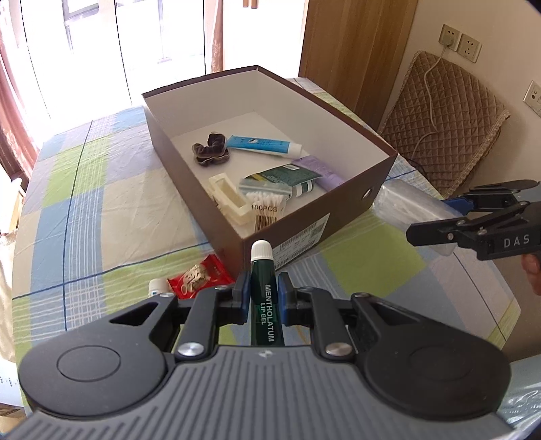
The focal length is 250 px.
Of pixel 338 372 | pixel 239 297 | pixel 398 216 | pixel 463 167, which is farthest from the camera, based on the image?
pixel 463 167

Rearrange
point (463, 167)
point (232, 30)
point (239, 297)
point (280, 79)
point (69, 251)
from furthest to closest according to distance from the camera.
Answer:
point (232, 30), point (463, 167), point (280, 79), point (69, 251), point (239, 297)

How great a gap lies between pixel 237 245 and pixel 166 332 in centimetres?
14.3

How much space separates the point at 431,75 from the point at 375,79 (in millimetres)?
241

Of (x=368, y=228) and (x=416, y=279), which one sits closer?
(x=416, y=279)

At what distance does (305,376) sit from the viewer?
49mm

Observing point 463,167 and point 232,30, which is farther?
point 232,30

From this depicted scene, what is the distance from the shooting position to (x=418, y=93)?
28.96 inches

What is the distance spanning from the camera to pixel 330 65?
27.98 inches

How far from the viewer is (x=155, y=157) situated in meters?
0.432

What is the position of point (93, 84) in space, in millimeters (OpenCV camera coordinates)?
(-1164, -888, 1240)

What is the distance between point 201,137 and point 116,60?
1334mm

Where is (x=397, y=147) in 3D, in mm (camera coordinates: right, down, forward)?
(541, -283, 909)

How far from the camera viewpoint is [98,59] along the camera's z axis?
111.0cm

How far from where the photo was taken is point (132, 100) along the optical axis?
142.2 centimetres

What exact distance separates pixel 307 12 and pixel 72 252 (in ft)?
2.588

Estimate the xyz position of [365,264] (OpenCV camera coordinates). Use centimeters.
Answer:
(13.8, 6.8, 32.7)

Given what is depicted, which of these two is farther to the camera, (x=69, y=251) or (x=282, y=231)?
(x=69, y=251)

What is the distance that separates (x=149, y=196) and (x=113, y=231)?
0.272 ft

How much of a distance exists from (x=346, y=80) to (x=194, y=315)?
3.073ft

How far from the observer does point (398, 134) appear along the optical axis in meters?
0.886

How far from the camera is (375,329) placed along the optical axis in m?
0.068

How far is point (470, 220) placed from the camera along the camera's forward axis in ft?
0.447
